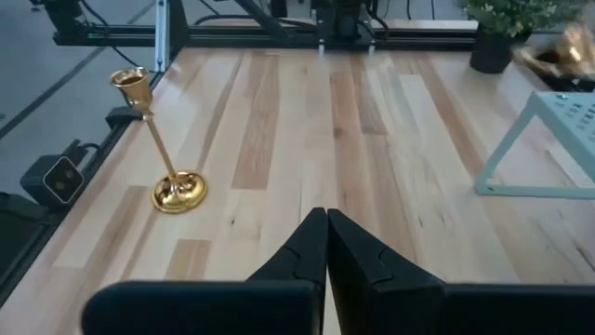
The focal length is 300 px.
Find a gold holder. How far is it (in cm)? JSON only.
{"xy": [178, 194], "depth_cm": 35.5}
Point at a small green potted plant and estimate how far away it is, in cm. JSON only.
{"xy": [509, 18], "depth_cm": 46.4}
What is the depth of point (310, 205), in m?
0.35
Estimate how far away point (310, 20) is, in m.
0.71
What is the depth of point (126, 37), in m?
0.65
